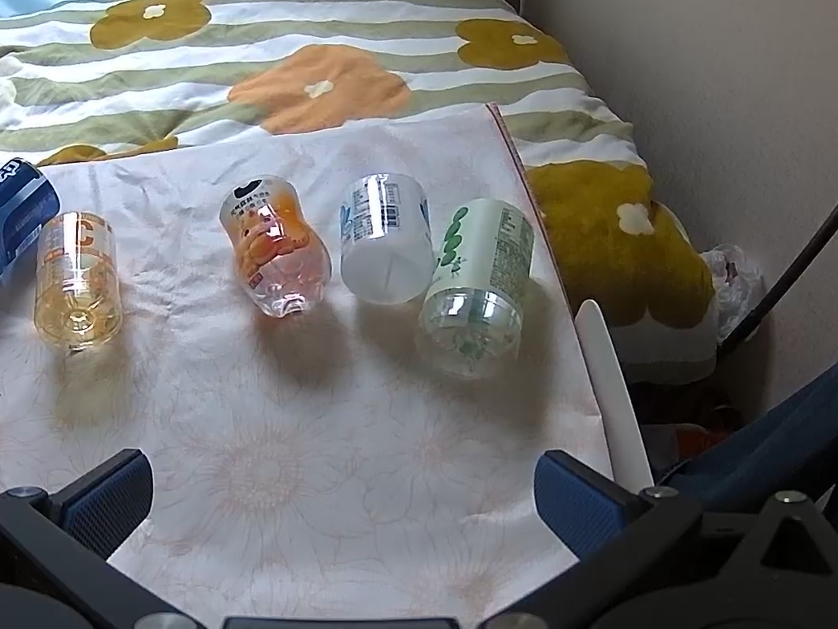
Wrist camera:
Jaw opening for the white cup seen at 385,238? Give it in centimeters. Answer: about 5.8 centimeters
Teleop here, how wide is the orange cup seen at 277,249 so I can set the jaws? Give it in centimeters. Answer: about 5.3 centimeters
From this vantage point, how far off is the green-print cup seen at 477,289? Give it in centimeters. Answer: about 33.2 centimeters
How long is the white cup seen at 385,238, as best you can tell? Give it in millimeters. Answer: about 89 millimeters
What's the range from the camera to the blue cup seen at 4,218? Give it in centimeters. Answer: about 40.1 centimeters
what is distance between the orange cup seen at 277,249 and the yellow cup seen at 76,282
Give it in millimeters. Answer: about 131 millimeters
